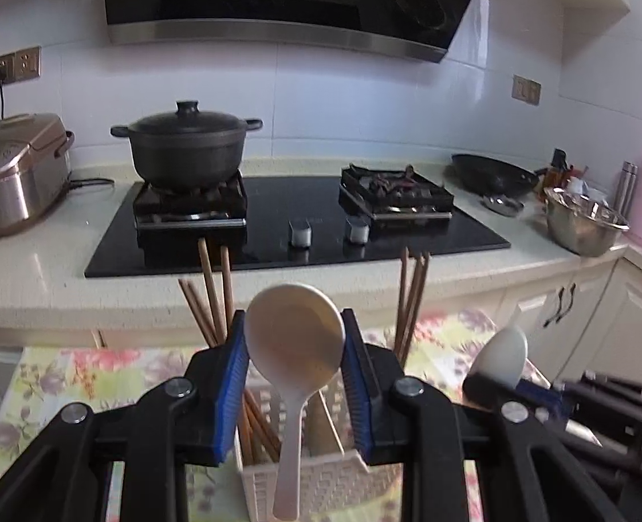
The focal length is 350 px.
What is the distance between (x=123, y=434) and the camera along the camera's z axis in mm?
67

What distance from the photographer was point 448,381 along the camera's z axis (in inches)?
18.85

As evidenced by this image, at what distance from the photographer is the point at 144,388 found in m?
0.409

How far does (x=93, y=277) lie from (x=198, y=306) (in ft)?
1.019

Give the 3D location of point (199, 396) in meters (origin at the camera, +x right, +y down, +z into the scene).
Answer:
(-0.030, 0.035, 0.081)

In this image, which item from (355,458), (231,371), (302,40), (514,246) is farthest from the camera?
(302,40)

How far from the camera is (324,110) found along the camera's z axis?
0.946 meters

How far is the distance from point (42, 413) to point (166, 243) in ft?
1.131

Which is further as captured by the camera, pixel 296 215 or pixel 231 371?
pixel 296 215

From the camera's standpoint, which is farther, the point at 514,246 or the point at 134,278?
the point at 514,246

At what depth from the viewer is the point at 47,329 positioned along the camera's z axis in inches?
15.68

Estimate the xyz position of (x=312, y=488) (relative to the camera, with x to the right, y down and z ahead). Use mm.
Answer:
(-3, 187, 247)

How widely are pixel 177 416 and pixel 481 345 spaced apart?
58.1cm

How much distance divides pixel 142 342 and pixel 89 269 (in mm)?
137

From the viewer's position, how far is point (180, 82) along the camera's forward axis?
78.7 centimetres

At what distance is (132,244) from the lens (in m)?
0.533

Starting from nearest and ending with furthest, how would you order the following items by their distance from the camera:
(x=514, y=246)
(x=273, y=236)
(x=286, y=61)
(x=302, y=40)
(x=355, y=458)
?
1. (x=355, y=458)
2. (x=273, y=236)
3. (x=514, y=246)
4. (x=302, y=40)
5. (x=286, y=61)

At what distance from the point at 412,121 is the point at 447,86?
0.184 m

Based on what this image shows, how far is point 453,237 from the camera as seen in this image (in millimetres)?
687

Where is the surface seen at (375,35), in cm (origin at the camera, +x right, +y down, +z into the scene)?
(15.2, -57.3, 76.8)

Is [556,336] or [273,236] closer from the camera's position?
[273,236]

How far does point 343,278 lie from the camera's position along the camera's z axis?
0.526m

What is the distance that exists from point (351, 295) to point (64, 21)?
0.981 metres
